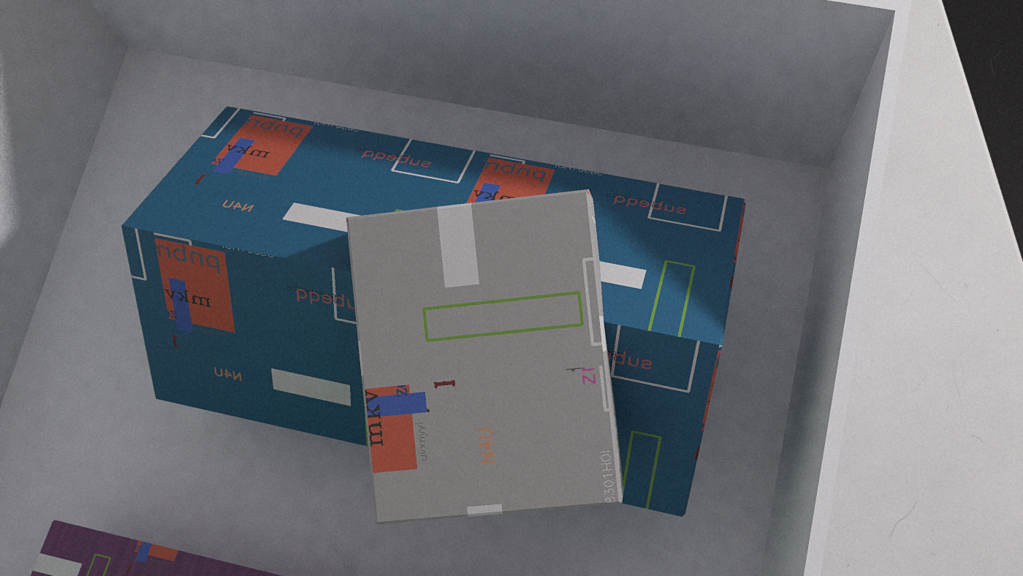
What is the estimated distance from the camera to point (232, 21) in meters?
0.445

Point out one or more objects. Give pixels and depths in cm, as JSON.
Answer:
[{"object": "box", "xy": [484, 358], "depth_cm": 32.7}]

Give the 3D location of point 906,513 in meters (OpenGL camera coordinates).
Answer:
(0.138, -0.079, -0.410)

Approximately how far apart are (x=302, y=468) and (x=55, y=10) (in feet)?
0.636

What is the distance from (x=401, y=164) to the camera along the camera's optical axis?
389 millimetres

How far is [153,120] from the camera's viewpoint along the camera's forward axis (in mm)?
482

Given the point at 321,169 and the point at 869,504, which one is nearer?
the point at 321,169

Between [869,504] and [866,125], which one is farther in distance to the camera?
[869,504]

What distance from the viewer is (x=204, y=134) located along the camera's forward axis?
1.302 ft

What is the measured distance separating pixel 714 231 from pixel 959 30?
89.8 cm

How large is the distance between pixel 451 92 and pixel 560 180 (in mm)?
95

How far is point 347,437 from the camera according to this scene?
389mm

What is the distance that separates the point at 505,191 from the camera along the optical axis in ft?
1.246

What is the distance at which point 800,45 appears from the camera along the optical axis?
0.366m

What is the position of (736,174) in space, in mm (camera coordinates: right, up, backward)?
(86, 44, -450)

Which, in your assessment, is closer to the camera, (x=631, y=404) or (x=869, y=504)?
(x=631, y=404)

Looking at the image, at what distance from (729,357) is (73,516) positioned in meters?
0.250

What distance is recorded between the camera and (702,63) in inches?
15.42
